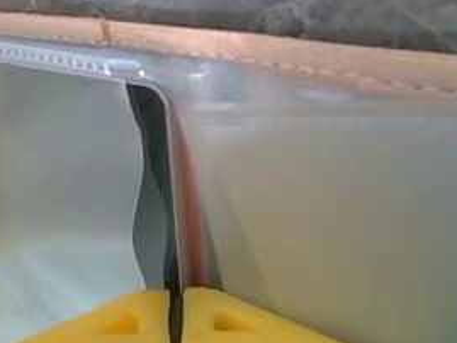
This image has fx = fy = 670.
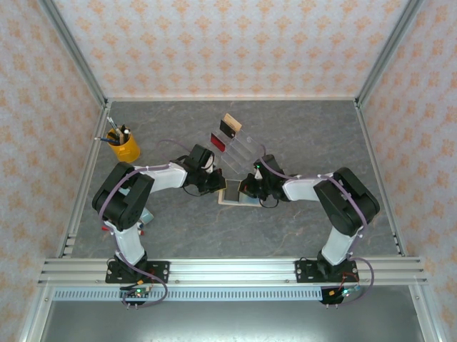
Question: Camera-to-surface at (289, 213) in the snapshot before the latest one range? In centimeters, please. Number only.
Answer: 8

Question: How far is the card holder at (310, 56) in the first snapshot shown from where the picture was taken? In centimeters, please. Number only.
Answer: 8

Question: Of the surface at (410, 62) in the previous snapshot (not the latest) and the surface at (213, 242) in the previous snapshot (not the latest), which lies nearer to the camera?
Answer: surface at (410, 62) in the previous snapshot (not the latest)

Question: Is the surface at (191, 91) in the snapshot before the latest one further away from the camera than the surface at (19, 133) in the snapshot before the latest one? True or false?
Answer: False.

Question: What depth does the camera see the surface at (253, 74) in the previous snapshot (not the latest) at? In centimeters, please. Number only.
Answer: 8

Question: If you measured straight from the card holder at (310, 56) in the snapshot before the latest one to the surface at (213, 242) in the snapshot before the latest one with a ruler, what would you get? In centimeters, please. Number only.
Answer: 3

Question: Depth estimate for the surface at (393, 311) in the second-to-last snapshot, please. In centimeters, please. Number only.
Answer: 8

